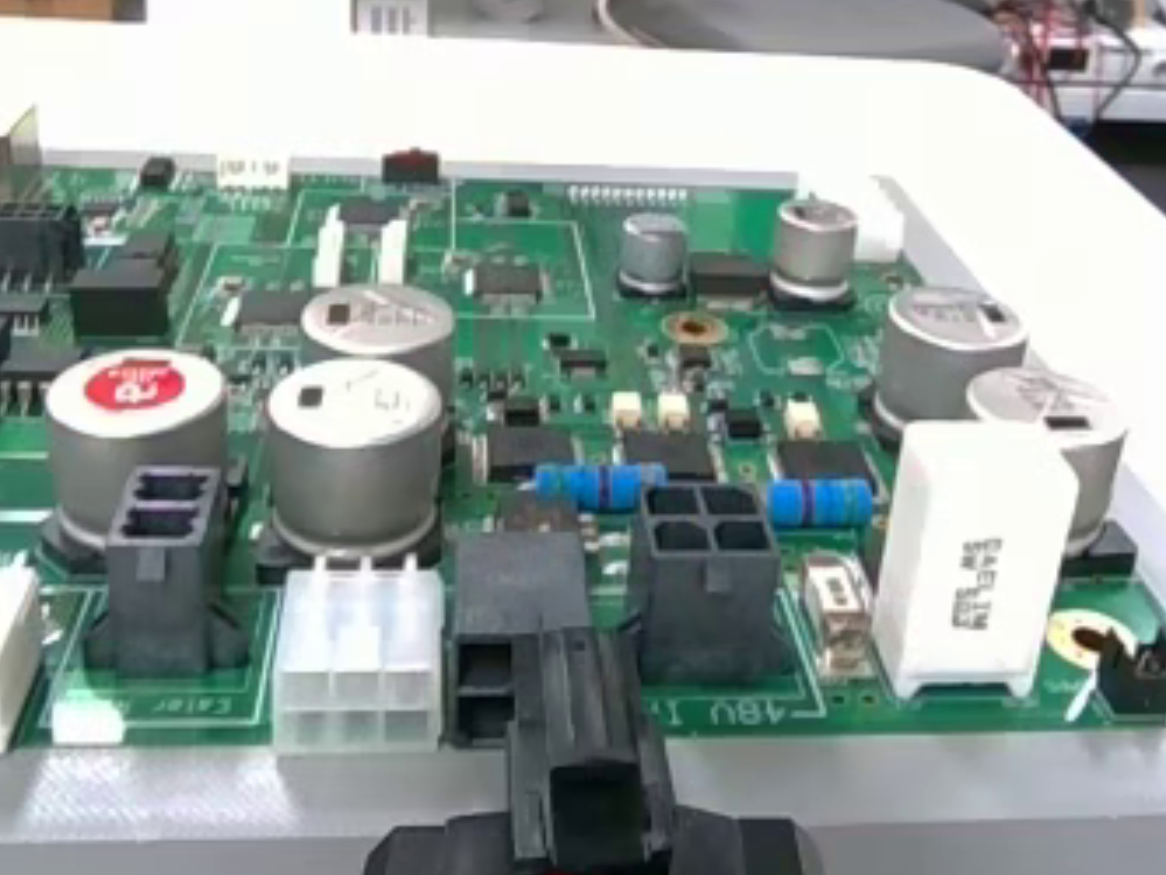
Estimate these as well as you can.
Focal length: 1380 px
open gripper how much for the white plastic socket at (369, 656) in mm?
14 mm
Work out how far the white plastic socket at (369, 656) is from the camera's viewpoint. Answer in mm.
117 mm
